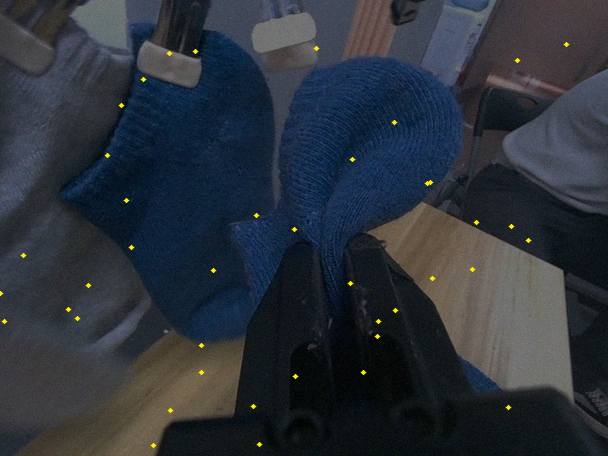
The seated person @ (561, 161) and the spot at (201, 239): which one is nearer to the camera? spot at (201, 239)
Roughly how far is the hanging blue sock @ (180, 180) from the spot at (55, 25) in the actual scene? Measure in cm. 6.5
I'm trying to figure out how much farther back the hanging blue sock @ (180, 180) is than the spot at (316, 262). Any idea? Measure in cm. 6.9
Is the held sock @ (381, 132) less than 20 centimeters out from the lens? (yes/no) yes
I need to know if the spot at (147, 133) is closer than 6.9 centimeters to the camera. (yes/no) no
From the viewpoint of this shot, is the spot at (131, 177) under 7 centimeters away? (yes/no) no
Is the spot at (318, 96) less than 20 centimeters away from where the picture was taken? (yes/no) yes
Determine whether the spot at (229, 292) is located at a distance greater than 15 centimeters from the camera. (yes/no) yes
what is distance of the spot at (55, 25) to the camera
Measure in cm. 10.6
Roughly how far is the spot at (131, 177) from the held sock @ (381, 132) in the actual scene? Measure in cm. 9.3
